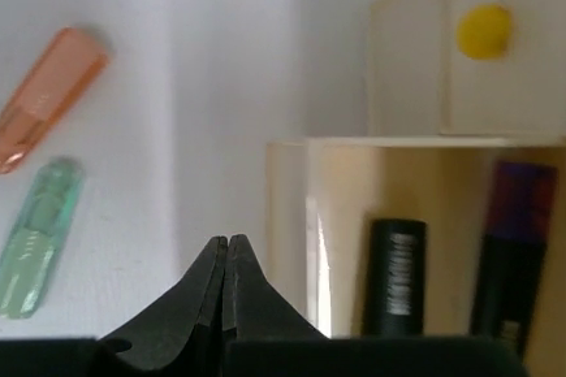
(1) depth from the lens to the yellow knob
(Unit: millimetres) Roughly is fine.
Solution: 177 millimetres.
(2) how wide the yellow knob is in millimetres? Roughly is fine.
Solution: 18 millimetres.
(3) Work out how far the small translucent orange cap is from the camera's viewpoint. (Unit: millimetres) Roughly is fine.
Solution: 261 millimetres.
